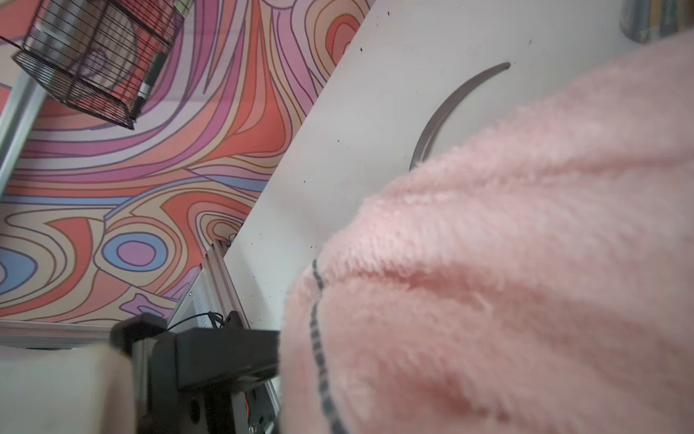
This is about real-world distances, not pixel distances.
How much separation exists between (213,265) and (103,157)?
292 mm

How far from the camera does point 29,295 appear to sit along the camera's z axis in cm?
47.0

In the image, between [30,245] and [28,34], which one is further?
[30,245]

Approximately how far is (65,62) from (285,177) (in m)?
0.36

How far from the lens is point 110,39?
0.37m

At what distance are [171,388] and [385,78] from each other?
477 mm

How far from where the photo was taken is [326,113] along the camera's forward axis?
528mm

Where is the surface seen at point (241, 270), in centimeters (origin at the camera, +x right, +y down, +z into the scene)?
(-22.2, 10.4, 53.5)

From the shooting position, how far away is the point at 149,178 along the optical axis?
0.50 m

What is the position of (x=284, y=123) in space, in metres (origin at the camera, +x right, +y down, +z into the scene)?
(-0.152, -0.207, 0.618)

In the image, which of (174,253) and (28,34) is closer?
(28,34)

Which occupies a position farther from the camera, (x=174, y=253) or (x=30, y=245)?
(x=174, y=253)

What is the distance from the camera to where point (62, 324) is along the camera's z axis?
0.51m

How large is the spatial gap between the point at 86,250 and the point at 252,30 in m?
0.53

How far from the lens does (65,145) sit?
407 mm

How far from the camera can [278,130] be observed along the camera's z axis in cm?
61.6

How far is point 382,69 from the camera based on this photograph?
1.533 ft
